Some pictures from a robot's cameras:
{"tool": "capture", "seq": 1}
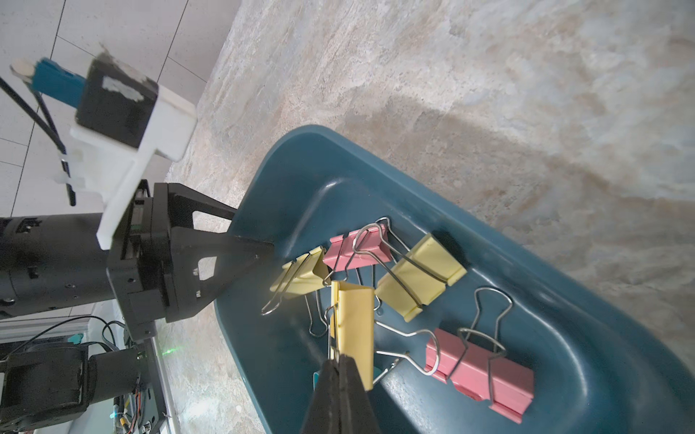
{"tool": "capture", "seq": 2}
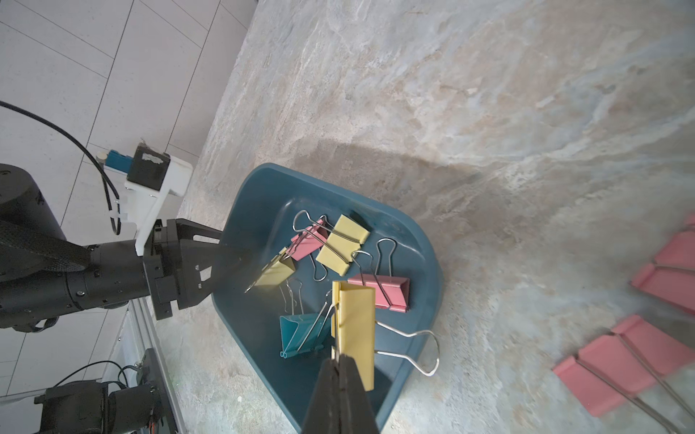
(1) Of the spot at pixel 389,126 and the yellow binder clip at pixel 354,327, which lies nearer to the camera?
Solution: The yellow binder clip at pixel 354,327 is in front.
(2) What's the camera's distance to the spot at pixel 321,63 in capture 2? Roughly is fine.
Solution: 34 cm, roughly.
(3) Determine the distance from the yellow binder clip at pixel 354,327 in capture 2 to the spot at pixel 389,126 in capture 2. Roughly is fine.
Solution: Around 20 cm, point to point.
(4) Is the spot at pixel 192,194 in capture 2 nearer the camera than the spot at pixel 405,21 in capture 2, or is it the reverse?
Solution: The spot at pixel 405,21 in capture 2 is in front.
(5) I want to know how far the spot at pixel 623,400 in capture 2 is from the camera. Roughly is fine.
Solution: Depth: 12 cm.
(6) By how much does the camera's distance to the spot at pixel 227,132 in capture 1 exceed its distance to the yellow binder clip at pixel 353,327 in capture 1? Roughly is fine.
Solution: 23 cm more distance.
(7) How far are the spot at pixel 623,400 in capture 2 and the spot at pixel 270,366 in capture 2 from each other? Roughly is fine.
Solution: Roughly 22 cm in a straight line.
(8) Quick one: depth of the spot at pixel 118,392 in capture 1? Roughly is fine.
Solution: That's 37 cm.
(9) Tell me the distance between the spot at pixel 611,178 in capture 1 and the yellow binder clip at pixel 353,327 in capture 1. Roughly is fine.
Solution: 15 cm or so.
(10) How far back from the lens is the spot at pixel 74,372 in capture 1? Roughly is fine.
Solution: About 33 cm from the camera.
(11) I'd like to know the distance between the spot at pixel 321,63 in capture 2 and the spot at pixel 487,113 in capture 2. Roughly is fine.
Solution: Roughly 24 cm in a straight line.
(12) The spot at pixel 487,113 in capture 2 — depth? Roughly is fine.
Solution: About 20 cm from the camera.
